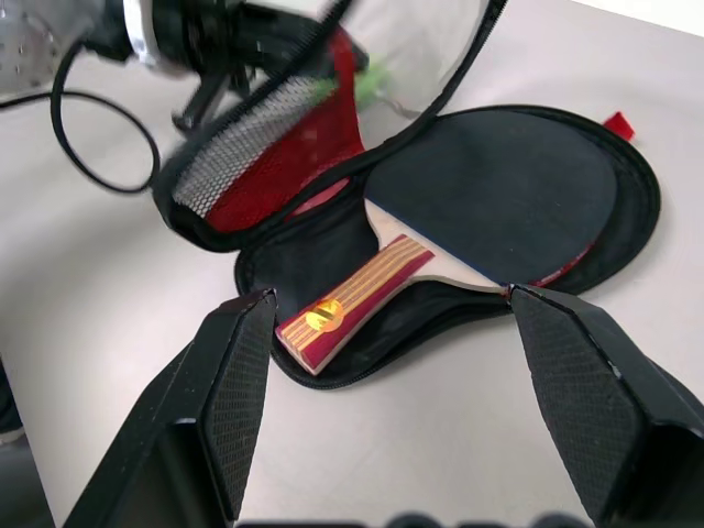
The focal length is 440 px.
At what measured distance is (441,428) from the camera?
214 mm

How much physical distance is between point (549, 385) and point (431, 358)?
154 mm

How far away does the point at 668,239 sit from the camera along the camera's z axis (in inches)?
10.73

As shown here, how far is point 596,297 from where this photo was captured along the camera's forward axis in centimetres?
25.5

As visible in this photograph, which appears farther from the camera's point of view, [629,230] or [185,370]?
[629,230]

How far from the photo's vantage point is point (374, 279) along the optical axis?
0.24 m

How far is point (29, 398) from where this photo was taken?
256mm

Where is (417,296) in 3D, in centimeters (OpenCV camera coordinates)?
(4.0, 1.8, 24.2)

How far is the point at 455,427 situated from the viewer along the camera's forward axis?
21.3cm

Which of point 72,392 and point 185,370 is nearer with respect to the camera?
point 185,370

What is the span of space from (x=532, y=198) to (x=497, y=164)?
3.8cm

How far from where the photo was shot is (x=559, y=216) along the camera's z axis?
270 mm

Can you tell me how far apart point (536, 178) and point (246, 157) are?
0.19m

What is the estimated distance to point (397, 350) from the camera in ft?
0.74

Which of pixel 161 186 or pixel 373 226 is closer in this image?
pixel 161 186

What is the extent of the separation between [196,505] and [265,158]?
0.20 metres

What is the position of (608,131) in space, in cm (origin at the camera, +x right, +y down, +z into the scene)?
(18.9, -9.5, 31.0)
